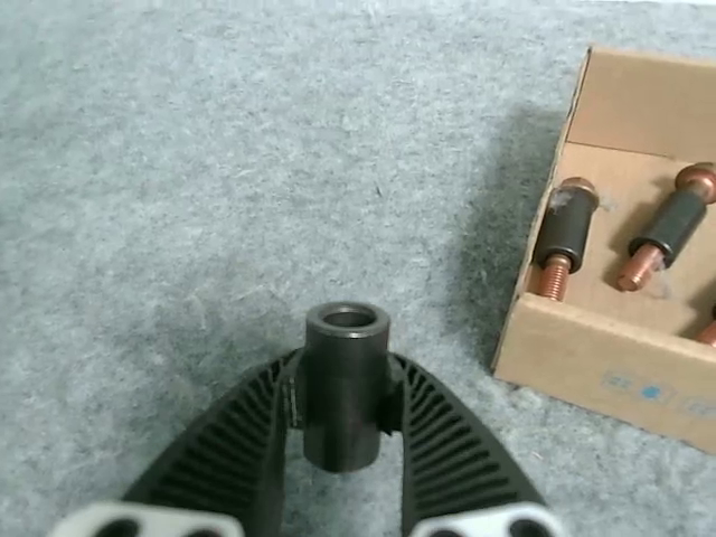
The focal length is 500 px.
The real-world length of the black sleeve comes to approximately four centimetres.
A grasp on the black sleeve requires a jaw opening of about two centimetres.
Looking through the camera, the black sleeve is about eleven centimetres away.
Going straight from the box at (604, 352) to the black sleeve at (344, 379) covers eight centimetres.
